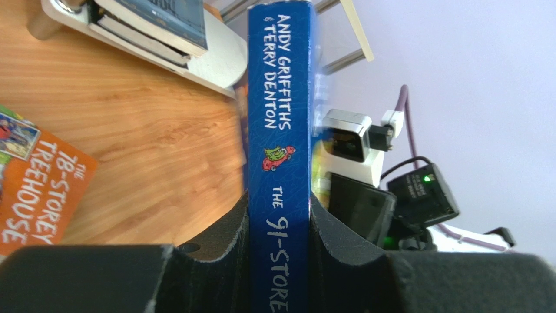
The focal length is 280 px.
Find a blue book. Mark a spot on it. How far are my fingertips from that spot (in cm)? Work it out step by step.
Where the fingertips would meet: pixel (280, 195), depth: about 14.9 cm
Blue book: pixel (282, 68), depth: about 10.0 cm
Ahead = object depth - fingertip depth = 10.0 - 14.9 = -4.9 cm
Right of the fingertips: about 0.1 cm
Down from the fingertips: about -5.1 cm
Straight-line distance = sqrt(ahead^2 + right^2 + down^2) = sqrt((-4.9)^2 + 0.1^2 + (-5.1)^2) = 7.1 cm
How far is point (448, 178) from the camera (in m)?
0.812
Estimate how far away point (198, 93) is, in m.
0.604
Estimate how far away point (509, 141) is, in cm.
74.4
